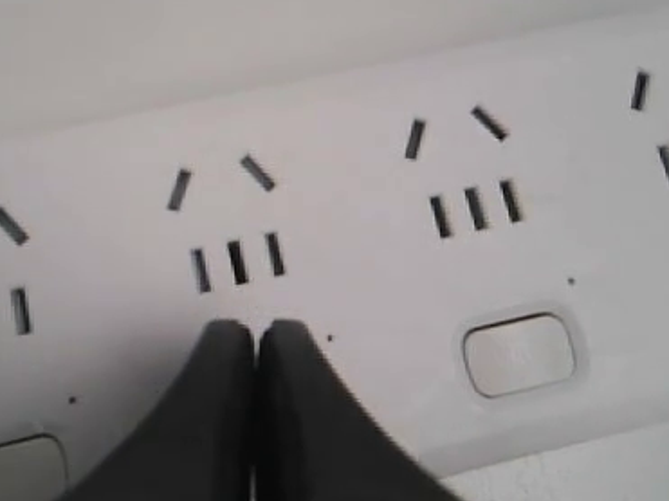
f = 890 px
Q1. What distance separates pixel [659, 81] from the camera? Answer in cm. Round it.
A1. ~17 centimeters

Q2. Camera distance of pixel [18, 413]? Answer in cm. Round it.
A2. ~14 centimeters

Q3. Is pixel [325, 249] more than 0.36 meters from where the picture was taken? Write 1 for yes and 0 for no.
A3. 0

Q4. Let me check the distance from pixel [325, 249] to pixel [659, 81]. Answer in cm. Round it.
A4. ~7 centimeters

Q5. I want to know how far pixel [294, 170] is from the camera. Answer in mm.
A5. ~157 millimeters

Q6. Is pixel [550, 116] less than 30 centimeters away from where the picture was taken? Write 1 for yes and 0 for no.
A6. 1

